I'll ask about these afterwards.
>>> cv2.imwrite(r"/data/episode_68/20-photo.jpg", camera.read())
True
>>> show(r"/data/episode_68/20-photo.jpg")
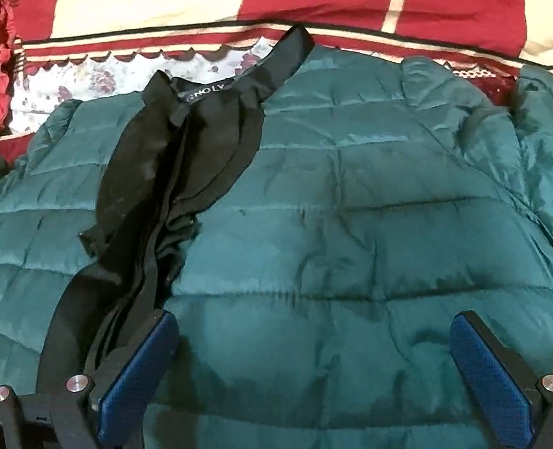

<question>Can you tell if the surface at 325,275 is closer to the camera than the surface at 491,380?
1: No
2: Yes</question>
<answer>1</answer>
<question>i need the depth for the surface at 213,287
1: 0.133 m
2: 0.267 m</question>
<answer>1</answer>
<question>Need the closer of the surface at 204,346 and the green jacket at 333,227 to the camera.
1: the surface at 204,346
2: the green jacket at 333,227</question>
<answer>1</answer>
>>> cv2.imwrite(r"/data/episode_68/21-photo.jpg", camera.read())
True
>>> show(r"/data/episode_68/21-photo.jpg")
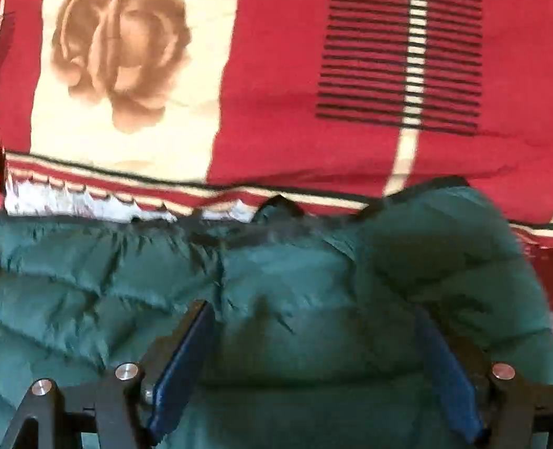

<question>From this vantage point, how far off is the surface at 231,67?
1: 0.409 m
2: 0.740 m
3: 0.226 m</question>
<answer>3</answer>
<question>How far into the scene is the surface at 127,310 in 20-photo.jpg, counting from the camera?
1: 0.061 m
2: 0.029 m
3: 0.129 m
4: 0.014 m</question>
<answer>3</answer>
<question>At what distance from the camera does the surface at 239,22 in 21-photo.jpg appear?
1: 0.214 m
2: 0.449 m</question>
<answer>1</answer>
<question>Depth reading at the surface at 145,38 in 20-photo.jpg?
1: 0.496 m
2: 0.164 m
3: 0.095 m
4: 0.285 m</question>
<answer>4</answer>
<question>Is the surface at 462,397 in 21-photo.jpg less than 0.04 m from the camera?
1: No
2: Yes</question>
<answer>1</answer>
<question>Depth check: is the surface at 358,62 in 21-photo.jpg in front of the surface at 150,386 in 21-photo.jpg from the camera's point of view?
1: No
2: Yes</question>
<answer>1</answer>
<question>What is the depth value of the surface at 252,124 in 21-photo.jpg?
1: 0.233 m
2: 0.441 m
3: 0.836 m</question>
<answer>1</answer>
